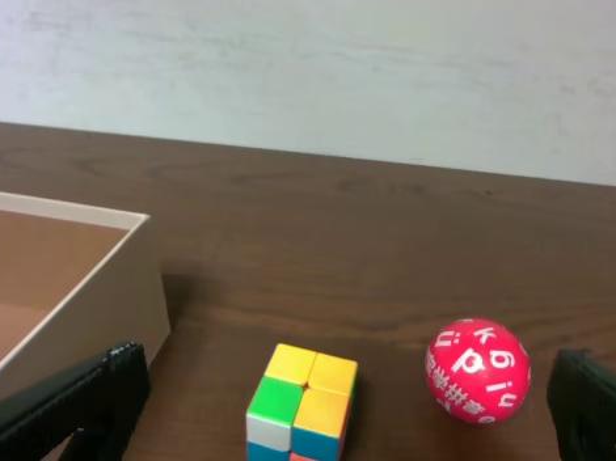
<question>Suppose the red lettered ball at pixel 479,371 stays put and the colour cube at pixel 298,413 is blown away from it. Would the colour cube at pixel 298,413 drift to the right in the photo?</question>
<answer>no</answer>
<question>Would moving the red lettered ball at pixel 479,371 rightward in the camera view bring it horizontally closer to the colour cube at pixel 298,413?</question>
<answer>no</answer>
